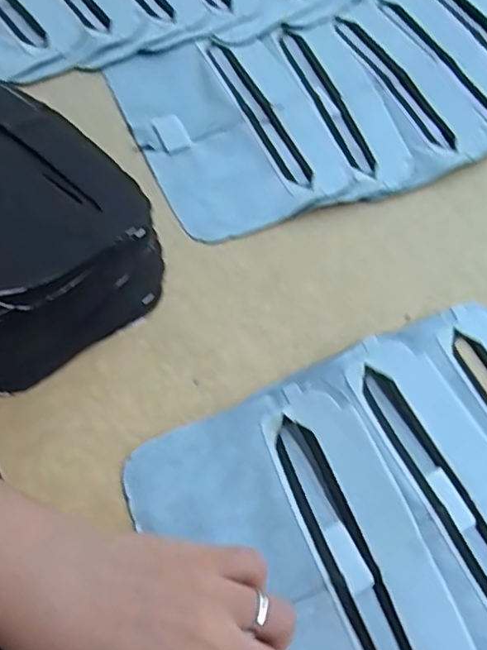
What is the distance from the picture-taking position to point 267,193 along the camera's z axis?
40.2 centimetres

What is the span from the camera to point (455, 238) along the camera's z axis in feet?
1.32

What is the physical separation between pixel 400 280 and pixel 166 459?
0.627 ft

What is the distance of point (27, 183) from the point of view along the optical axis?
32.7 centimetres

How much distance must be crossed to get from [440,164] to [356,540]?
0.27 m

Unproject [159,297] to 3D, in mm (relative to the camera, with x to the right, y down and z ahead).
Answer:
(-52, -17, 360)

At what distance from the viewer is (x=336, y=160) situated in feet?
1.37

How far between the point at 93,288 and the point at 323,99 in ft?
0.78

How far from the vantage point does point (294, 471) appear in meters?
0.31

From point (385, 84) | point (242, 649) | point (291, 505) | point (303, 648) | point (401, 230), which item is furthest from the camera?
point (385, 84)

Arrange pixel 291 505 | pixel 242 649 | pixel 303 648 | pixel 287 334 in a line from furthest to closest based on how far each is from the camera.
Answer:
pixel 287 334 > pixel 291 505 > pixel 303 648 > pixel 242 649

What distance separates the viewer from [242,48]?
47.2 cm

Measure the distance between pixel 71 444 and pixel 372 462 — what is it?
16.3cm

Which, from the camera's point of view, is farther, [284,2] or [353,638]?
[284,2]

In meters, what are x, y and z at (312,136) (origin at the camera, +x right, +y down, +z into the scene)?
(0.050, -0.138, 0.429)

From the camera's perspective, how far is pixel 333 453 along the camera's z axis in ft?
1.04

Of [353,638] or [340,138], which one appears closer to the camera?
[353,638]

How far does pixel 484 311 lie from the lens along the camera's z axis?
37.4cm

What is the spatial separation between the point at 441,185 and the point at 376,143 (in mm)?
56

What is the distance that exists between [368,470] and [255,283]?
13.5 centimetres

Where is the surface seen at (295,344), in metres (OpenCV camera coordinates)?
(0.032, 0.012, 0.358)

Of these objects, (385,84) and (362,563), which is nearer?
(362,563)

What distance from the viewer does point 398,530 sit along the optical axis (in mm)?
302
